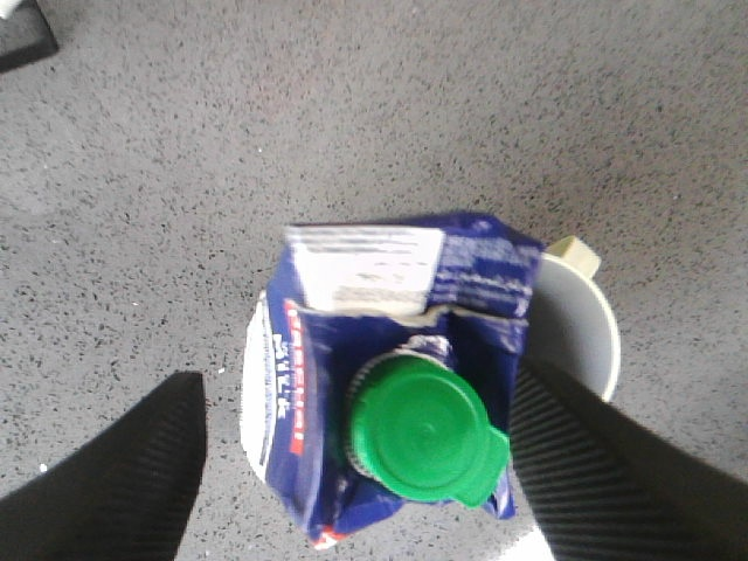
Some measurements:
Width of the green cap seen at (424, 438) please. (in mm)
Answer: Around 42 mm
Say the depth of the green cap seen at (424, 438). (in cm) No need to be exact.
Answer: Around 14 cm
